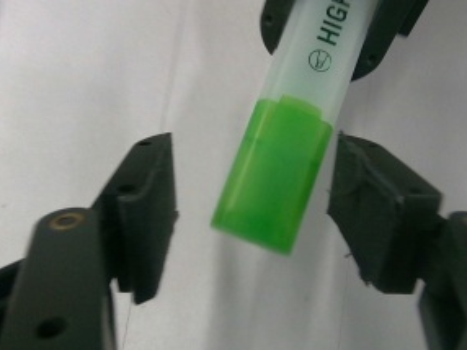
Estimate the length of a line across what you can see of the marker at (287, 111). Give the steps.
Actual size: about 2.3 cm
Edges: (258, 101), (332, 127)
Apparent size = sqrt((332 - 258)^2 + (127 - 101)^2) = 78 px
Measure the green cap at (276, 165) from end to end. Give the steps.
Actual size: about 4.2 cm
Edges: (250, 239), (301, 101)
Apparent size = sqrt((301 - 250)^2 + (239 - 101)^2) = 147 px
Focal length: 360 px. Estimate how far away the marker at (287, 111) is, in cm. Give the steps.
Depth = focal length * actual size / apparent size = 360 * 2.3 / 78 = 10.6 cm
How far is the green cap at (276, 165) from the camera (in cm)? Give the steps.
Depth = focal length * actual size / apparent size = 360 * 4.2 / 147 = 10.3 cm
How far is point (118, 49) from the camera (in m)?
0.17
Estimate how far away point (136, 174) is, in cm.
8.6
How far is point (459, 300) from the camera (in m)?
0.07
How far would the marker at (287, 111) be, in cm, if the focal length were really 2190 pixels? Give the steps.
Depth = focal length * actual size / apparent size = 2190 * 2.3 / 78 = 64.6 cm
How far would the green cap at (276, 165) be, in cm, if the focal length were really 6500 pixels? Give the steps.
Depth = focal length * actual size / apparent size = 6500 * 4.2 / 147 = 185.7 cm
